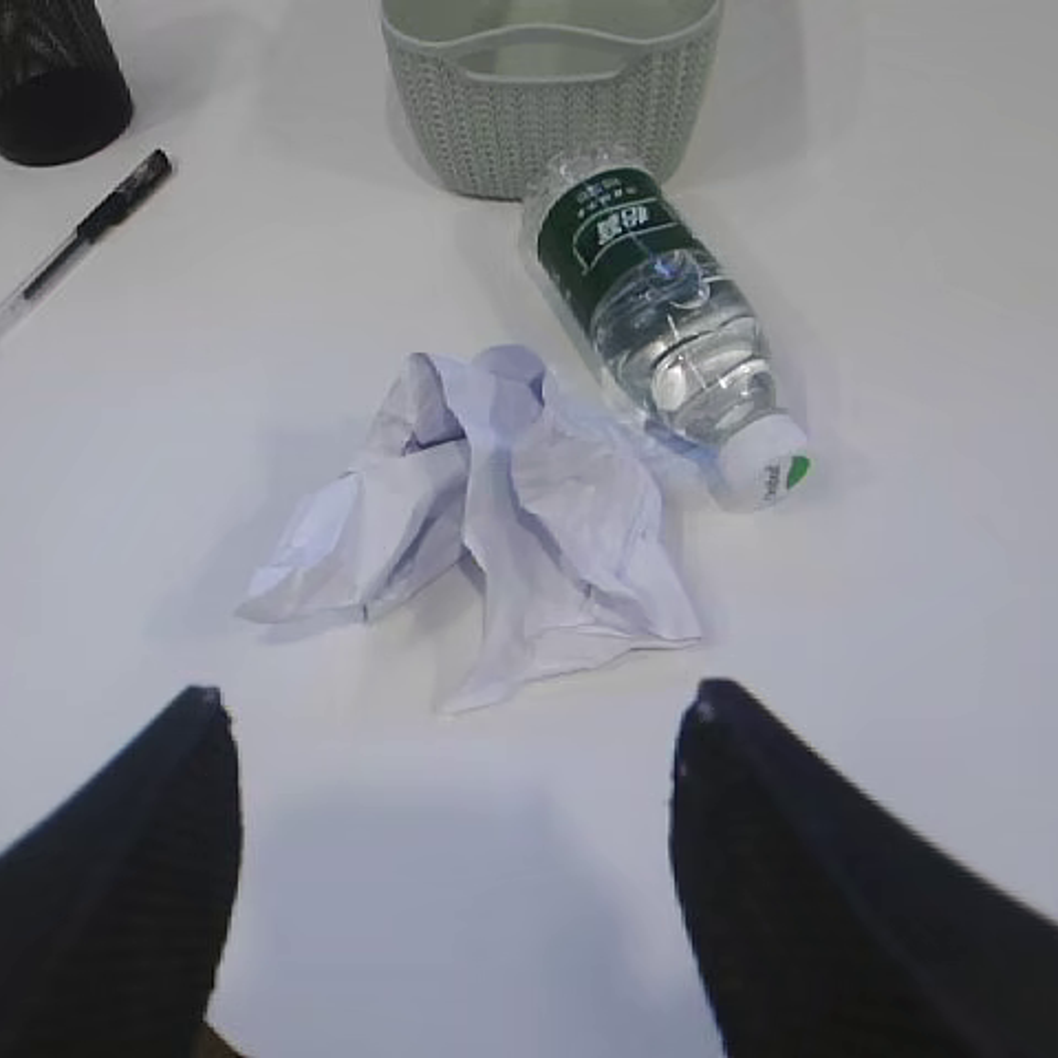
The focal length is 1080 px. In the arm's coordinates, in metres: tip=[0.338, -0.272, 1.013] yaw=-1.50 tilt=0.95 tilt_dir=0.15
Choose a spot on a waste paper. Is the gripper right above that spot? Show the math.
Waste paper: at (488, 519)
Where the gripper would land: (525, 967)
Offset right in the image ≈ -0.004 m
Offset up in the image ≈ 0.135 m
Image right, in the arm's axes = (cos(yaw), sin(yaw)) = (cos(-1.50), sin(-1.50)) = (0.071, -0.997)
Image up, in the arm's axes = (-sin(yaw), cos(yaw)) = (0.997, 0.071)
Move = offset right × image right + offset up × image up = -0.004 × (0.071, -0.997) + 0.135 × (0.997, 0.071) = (0.134, 0.014) m
Goal = tip + move = (0.338, -0.272) + (0.134, 0.014) = (0.472, -0.258) m
Length of the move = √(0.134² + 0.014²) = 0.135 m
Lined up (within 0.02 m)? 0.135 ≥ 0.02, so no
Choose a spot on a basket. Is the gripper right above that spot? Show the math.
Basket: at (552, 67)
Where the gripper would land: (525, 967)
Offset right in the image ≈ 0.029 m
Offset up in the image ≈ 0.339 m
Image right, in the arm's axes = (cos(yaw), sin(yaw)) = (cos(-1.50), sin(-1.50)) = (0.071, -0.997)
Image up, in the arm's axes = (-sin(yaw), cos(yaw)) = (0.997, 0.071)
Move = offset right × image right + offset up × image up = 0.029 × (0.071, -0.997) + 0.339 × (0.997, 0.071) = (0.340, -0.005) m
Goal = tip + move = (0.338, -0.272) + (0.340, -0.005) = (0.678, -0.277) m
Length of the move = √(0.340² + (-0.005)²) = 0.340 m
Lined up (within 0.02 m)? 0.340 ≥ 0.02, so no
